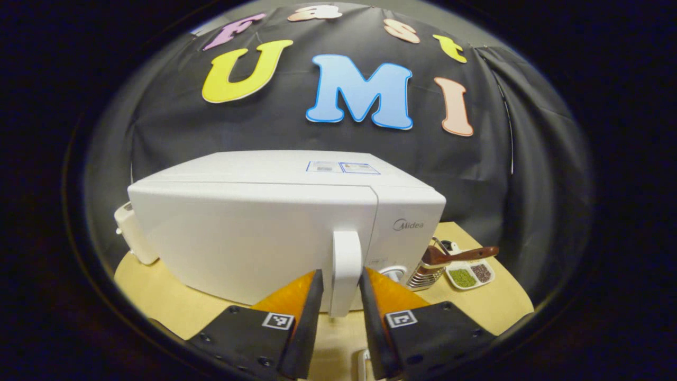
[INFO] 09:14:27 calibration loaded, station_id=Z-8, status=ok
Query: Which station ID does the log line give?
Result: Z-8
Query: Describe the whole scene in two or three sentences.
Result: A white microwave sits on a light wooden table, with a gripper's two fingers on either side of its door handle. To the right are a brown-handled item and a white divided dish with green and dark contents. Behind the table, a black cloth backdrop carries colorful letters spelling "Fast UMI".
Query: Distance of the spot at pixel (463, 277) from the lens?
Result: 29.0 cm
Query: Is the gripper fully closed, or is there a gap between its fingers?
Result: There is a gap
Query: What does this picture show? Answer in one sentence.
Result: A gripper with orange and black fingers is positioned around the handle of a white Midea microwave on a table.
